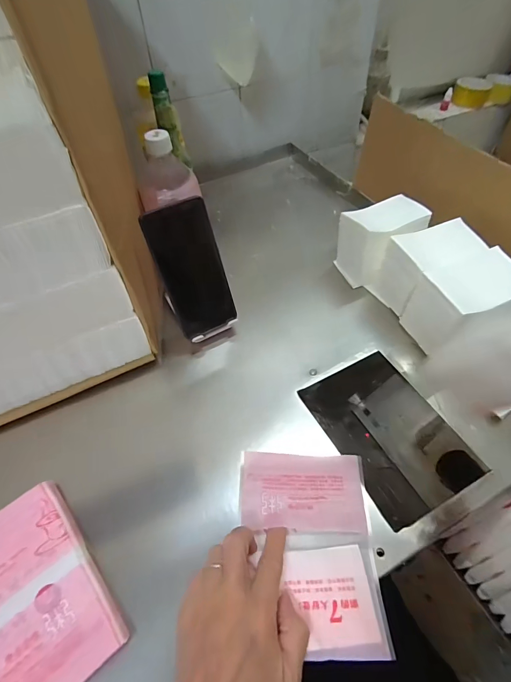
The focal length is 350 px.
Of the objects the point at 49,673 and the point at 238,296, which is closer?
the point at 49,673

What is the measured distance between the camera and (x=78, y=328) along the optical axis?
0.38 metres

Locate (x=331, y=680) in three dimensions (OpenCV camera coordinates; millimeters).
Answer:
(89, 393, 411)

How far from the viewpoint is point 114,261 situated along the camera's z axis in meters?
0.35

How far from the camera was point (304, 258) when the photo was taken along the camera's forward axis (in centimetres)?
58.3

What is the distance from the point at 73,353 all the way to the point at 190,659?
0.996 feet

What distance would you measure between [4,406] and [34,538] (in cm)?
15.5

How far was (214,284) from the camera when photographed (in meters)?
0.45

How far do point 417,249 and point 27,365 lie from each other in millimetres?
461

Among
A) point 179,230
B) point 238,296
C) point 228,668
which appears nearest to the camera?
point 228,668

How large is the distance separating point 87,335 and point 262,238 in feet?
1.13

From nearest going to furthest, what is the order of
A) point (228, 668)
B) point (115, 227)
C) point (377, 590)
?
1. point (228, 668)
2. point (377, 590)
3. point (115, 227)

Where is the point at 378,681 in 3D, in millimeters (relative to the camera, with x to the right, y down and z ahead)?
(140, 390, 406)

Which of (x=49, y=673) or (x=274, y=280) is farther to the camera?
(x=274, y=280)

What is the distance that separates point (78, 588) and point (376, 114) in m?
0.67

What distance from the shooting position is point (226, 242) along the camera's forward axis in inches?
23.89

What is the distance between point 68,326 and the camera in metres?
0.38

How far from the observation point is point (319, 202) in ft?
2.19

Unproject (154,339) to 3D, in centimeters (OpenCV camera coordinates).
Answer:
(-12.7, -0.2, 44.7)

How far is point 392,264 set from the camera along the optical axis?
463mm

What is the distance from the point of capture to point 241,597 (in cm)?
26.6

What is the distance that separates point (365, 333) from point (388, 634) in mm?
325

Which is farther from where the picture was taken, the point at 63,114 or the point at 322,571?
the point at 322,571
